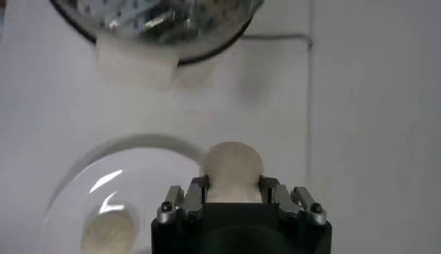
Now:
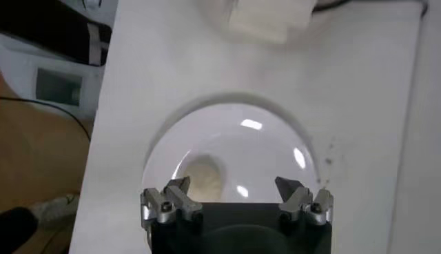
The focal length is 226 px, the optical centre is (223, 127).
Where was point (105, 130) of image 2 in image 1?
out of view
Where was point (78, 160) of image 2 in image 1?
out of view
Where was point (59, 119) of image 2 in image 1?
out of view
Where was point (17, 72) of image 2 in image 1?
out of view
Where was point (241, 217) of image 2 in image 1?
on the gripper
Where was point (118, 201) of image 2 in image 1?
out of view
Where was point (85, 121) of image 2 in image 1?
out of view
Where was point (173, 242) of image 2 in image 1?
on the gripper
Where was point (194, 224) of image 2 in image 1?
on the gripper
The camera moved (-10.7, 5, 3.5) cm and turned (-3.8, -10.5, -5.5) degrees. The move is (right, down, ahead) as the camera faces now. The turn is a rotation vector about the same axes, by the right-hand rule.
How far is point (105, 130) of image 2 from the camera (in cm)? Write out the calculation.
Same point in image 1: out of view, so can't triangulate
Depth ≈ 40.7 cm
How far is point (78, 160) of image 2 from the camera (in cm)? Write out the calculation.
Same point in image 1: out of view, so can't triangulate
Depth ≈ 109.5 cm
